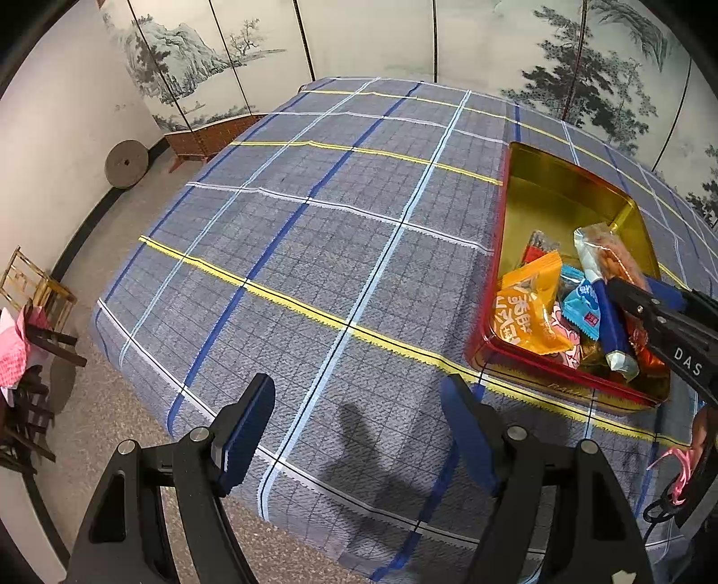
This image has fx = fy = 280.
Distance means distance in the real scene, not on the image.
- measured distance pixel (340, 409) to pixel (453, 305): 109 millimeters.
- sensor-to-pixel (260, 282) distance: 228 millimeters.
- depth of pixel (340, 409): 173 millimeters.
- camera depth of pixel (410, 187): 263 millimeters.
- Euclidean pixel (334, 342)–pixel (410, 187): 178 millimeters.
- sensor-to-pixel (334, 342) distance: 195 millimeters.
- depth gap pixel (228, 244) vs pixel (453, 305): 59 millimeters.
- pixel (547, 309) depth from viewpoint: 144 millimeters.
